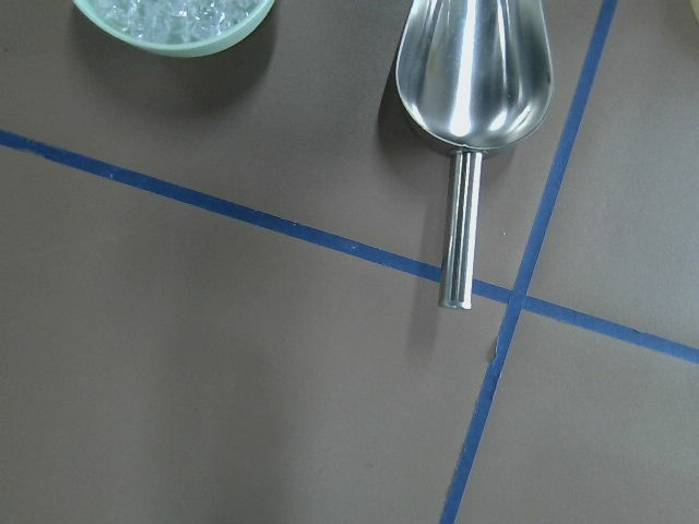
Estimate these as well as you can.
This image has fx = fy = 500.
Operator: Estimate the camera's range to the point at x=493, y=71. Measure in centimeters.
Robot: Around 32.2 cm
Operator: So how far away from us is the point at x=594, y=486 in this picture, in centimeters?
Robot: Around 35.0 cm
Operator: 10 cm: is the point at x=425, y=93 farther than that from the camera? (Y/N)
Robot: Y
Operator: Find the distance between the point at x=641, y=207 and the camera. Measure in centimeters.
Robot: Around 35.2 cm
